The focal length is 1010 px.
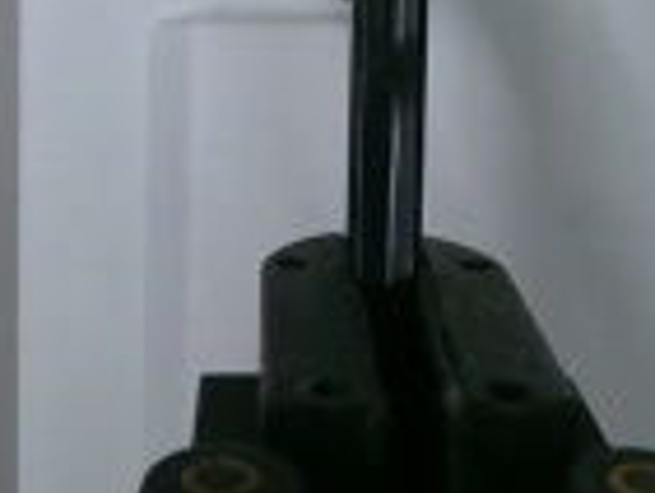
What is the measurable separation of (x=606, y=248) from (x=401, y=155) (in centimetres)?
8.4

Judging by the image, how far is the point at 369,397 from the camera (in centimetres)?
7.7

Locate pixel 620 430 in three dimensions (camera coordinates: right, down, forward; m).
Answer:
(0.048, 0.030, 0.169)

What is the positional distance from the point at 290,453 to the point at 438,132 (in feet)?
0.32

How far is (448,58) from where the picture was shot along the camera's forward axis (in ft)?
0.54

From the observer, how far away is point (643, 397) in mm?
168

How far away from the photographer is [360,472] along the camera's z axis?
0.08m

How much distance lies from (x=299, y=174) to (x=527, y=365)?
0.305 ft

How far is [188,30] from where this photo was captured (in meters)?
0.17

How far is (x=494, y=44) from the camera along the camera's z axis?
165mm

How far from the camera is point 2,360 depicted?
0.576 feet

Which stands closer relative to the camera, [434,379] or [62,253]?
[434,379]

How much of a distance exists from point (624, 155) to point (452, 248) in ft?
0.22

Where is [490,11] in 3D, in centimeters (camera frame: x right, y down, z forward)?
(2.6, -3.8, 16.4)

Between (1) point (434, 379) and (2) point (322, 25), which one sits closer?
(1) point (434, 379)

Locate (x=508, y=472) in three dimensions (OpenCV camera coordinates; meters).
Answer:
(0.013, 0.017, 0.075)

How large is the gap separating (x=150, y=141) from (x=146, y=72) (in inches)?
0.46

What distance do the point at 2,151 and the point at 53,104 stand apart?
0.48 inches

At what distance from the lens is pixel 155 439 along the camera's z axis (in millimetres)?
175

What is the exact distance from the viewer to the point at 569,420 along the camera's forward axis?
0.247 ft
